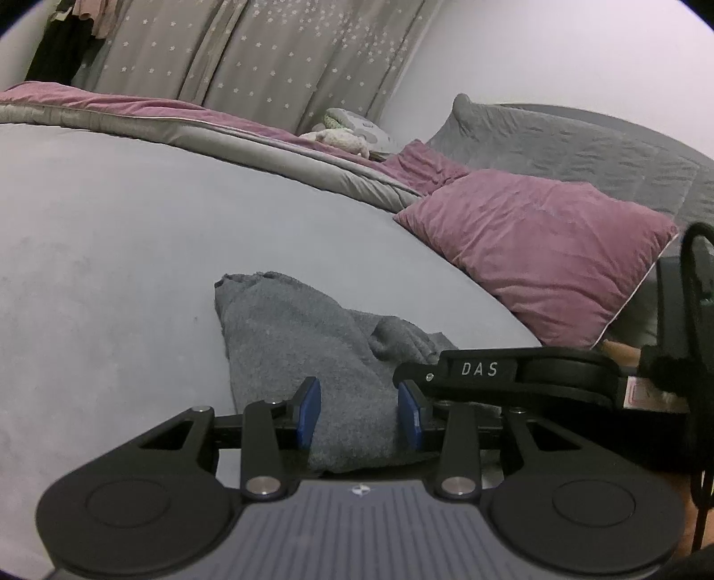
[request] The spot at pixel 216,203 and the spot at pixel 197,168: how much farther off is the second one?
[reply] 13cm
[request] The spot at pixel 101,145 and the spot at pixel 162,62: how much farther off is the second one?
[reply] 88cm
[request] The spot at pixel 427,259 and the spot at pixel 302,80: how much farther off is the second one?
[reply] 116cm
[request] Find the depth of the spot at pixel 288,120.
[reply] 196cm
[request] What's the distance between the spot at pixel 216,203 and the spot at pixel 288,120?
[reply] 189cm
